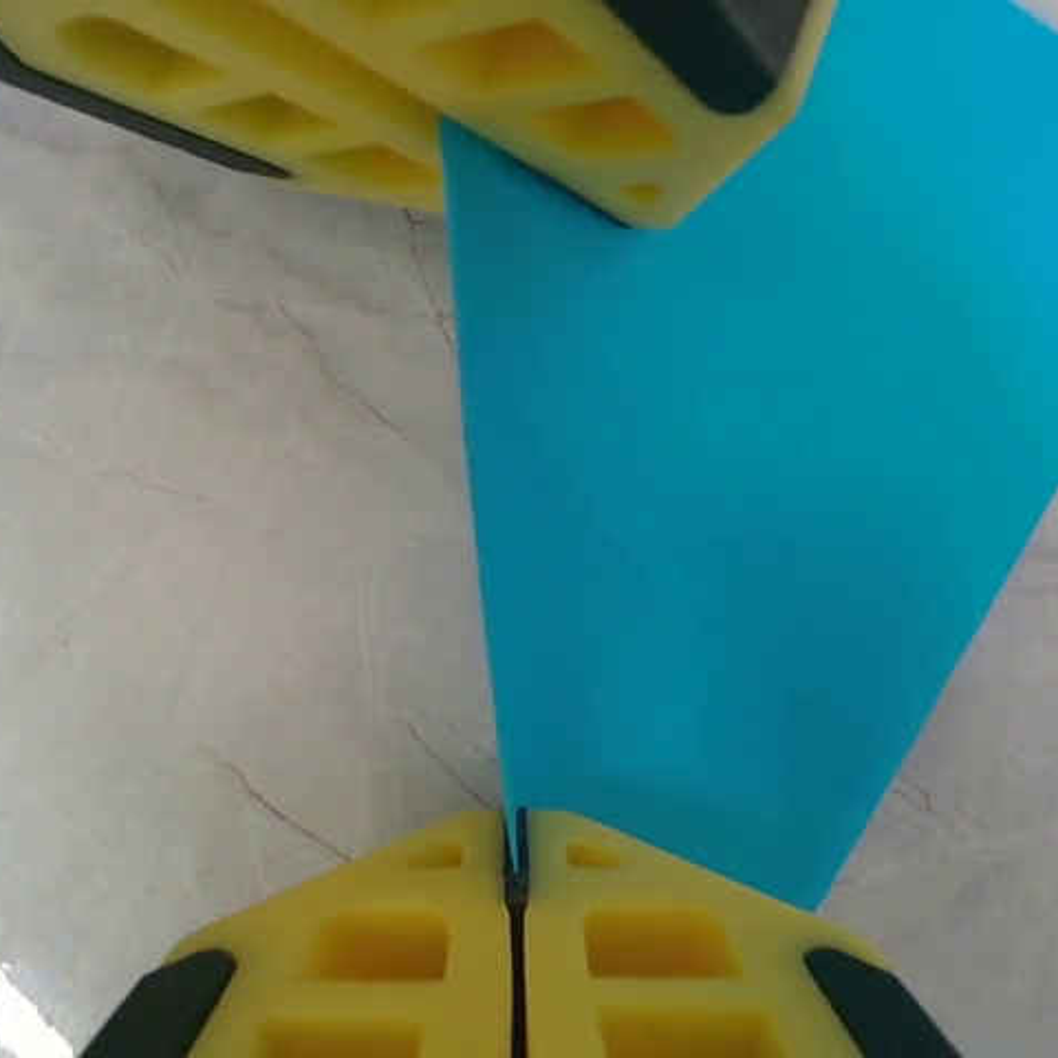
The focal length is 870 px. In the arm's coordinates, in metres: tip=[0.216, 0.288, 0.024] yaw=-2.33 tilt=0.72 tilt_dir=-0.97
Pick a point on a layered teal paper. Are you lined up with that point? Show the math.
Layered teal paper: pixel (774, 430)
Where the gripper would land if lowered vertically: (495, 844)
Gap right in the picture ~ 0.038 m
Gap up in the picture ~ 0.053 m
Picture right, in the arm's axes = (cos(yaw), sin(yaw)) = (cos(-2.33), sin(-2.33)) = (-0.688, -0.725)
Picture up, in the arm's axes = (-sin(yaw), cos(yaw)) = (0.725, -0.688)
Move = gap right * picture right + gap up * picture up = 0.038 * (-0.688, -0.725) + 0.053 * (0.725, -0.688) = (0.012, -0.064) m
New position = tip + move = (0.216, 0.288) + (0.012, -0.064) = (0.228, 0.224) m
Length of the move = sqrt(0.012**2 + (-0.064)**2) = 0.065 m
Lined up (within 0.02 m)? 0.065 >= 0.02, so no
